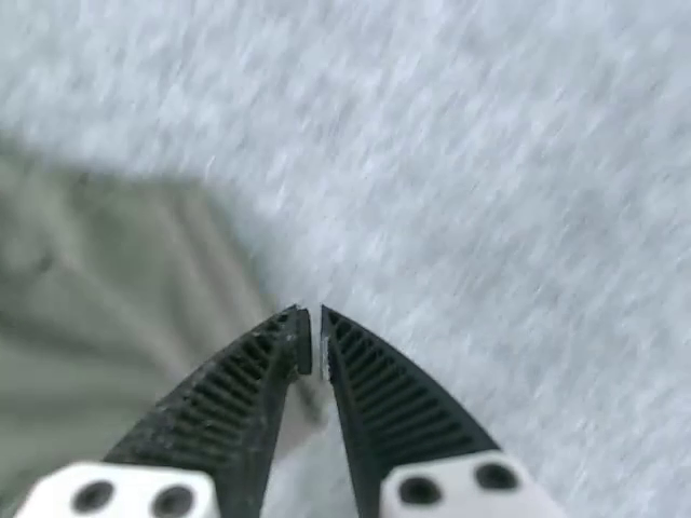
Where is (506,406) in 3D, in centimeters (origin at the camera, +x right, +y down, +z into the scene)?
(8.0, 7.3, 23.5)

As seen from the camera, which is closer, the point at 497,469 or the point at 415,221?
the point at 497,469

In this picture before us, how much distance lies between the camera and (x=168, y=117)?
17.9 centimetres

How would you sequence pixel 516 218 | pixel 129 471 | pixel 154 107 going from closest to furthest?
pixel 129 471 < pixel 154 107 < pixel 516 218

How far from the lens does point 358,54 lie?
0.186 metres

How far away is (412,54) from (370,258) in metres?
0.082

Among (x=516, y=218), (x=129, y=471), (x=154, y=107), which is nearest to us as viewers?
(x=129, y=471)

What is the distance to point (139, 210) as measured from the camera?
7.33 inches

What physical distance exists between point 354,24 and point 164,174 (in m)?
0.090

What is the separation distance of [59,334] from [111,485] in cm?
13.9

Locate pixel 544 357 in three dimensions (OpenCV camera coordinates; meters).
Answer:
(0.097, 0.050, 0.233)

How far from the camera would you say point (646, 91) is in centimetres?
21.1

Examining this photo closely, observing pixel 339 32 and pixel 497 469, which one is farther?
pixel 339 32

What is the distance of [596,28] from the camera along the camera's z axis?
0.199 meters

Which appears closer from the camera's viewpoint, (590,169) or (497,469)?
(497,469)

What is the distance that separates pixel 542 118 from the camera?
0.675 ft

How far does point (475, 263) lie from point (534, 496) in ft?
0.492

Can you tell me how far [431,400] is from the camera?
0.095 meters

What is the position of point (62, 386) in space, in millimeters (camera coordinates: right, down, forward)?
(-111, 54, 197)

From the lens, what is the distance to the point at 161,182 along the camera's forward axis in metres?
0.185

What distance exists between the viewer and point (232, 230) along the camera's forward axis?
193mm

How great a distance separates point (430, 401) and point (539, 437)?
7.07 inches

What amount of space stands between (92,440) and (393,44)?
7.91 inches
